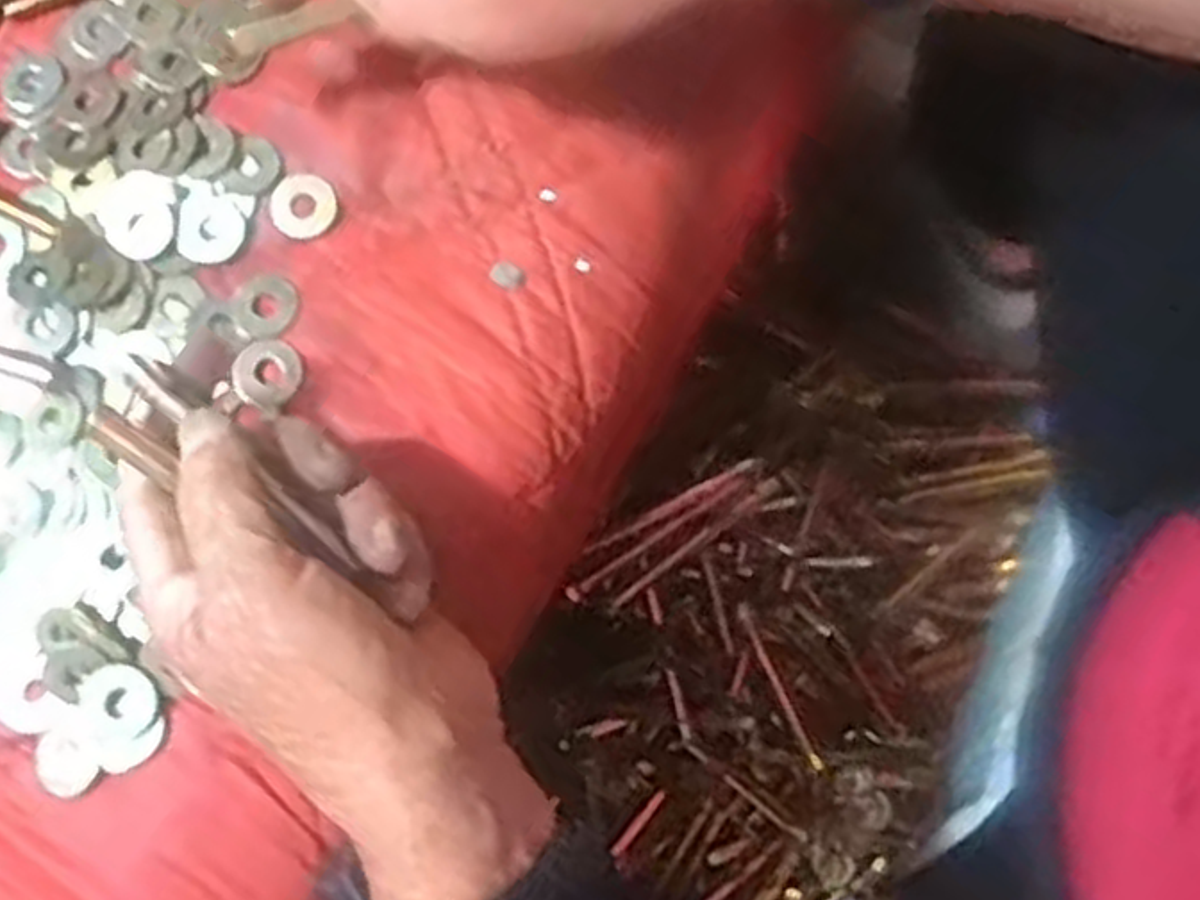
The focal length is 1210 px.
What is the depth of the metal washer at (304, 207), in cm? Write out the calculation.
Endpoints: (268, 207), (340, 207)
Real span ≈ 2.4 cm
Span in pixels = 340 - 268 = 72 px
Distance = focal length · real span / span in pixels = 1210 · 2.4 / 72 = 40.3 cm
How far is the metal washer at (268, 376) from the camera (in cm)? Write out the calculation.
Endpoints: (230, 375), (305, 375)
Real span ≈ 2.4 cm
Span in pixels = 305 - 230 = 75 px
Distance = focal length · real span / span in pixels = 1210 · 2.4 / 75 = 38.7 cm
